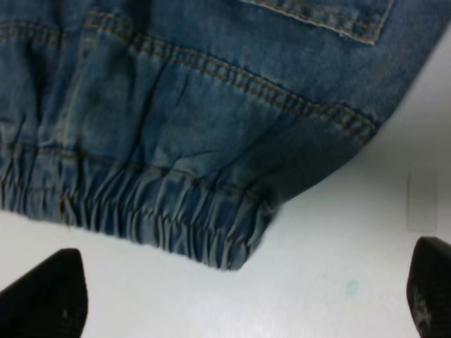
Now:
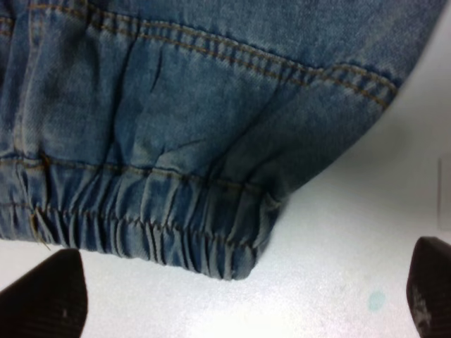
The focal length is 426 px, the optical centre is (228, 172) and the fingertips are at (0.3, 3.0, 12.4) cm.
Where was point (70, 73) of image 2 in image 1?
[111, 83]
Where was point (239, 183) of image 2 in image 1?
[241, 189]
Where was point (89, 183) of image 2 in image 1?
[114, 177]
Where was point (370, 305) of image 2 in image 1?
[346, 291]
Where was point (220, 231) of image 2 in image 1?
[222, 228]
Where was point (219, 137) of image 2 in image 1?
[228, 150]
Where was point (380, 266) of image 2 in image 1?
[354, 260]
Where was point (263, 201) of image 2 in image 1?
[260, 206]
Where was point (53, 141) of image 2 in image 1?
[90, 138]
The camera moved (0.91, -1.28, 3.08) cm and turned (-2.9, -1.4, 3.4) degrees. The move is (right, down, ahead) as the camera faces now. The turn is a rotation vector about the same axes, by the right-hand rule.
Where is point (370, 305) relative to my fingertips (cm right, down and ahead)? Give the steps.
Match in image 1: (346, 291)
Lens distortion: small
Corrected for the turn = (346, 291) rotated by (2.9, 1.4, -3.4) degrees = (362, 261)
Parallax in y = 261 − 305 = -44 px
Pixels from centre = 261 − 172 = 89 px
Depth = (focal length × move down − pixels from centre × move ahead) ÷ parallax = (426 × (-1.28) − 89 × 3.08) ÷ (-44) = (-545.28 − 274.12) ÷ (-44) = -819.4 ÷ (-44) = 18.6 cm
Right of the camera = (x − centre x) × depth ÷ focal length = (370 − 228) × 18.6 ÷ 426 = 6.2 cm
Down from the camera = (y − centre y) × depth ÷ focal length = (305 − 172) × 18.6 ÷ 426 = 5.8 cm
Offset = (right, down, depth) − fingertips = (6.2, 5.8, 18.6) − (0.3, 3.0, 12.4) = (5.9, 2.8, 6.2) cm
Between the fingers? no
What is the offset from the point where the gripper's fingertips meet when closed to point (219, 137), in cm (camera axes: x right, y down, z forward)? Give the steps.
Match in image 1: (228, 150)
Lens distortion: small
Corrected for the turn = (228, 150) rotated by (2.9, 1.4, -3.4) degrees = (236, 128)
Parallax in x = 236 − 219 = 17 px
Pixels from centre = 236 − 228 = 8 px
Depth = (focal length × move right − pixels from centre × move ahead) ÷ parallax = (426 × 0.91 − 8 × 3.08) ÷ 17 = (387.66 − 24.64) ÷ 17 = 363.02 ÷ 17 = 21.4 cm
Right of the camera = (x − centre x) × depth ÷ focal length = (219 − 228) × 21.4 ÷ 426 = -0.5 cm
Down from the camera = (y − centre y) × depth ÷ focal length = (137 − 172) × 21.4 ÷ 426 = -1.8 cm
Offset = (right, down, depth) − fingertips = (-0.5, -1.8, 21.4) − (0.3, 3.0, 12.4) = (-0.8, -4.8, 9.0) cm
Between the fingers? no
